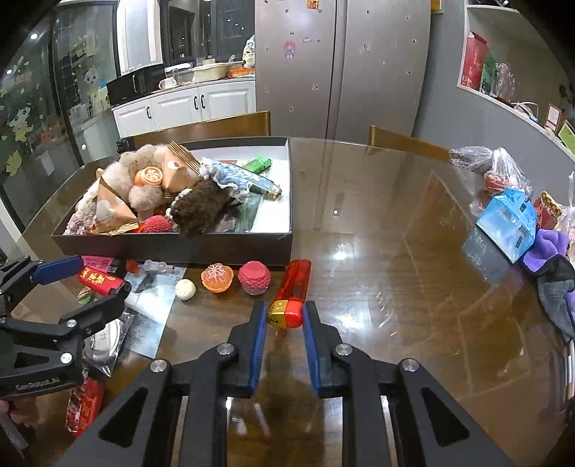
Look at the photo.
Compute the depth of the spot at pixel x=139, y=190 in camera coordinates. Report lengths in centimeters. 18.1 centimeters.
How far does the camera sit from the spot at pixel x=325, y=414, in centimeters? 11.8 centimeters.
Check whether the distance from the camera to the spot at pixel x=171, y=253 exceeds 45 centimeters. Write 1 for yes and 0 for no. 0
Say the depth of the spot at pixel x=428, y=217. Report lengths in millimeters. 258 millimeters.
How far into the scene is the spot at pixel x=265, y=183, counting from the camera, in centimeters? 25.2 centimeters.
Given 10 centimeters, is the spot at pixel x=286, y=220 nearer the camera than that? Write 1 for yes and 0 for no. 0
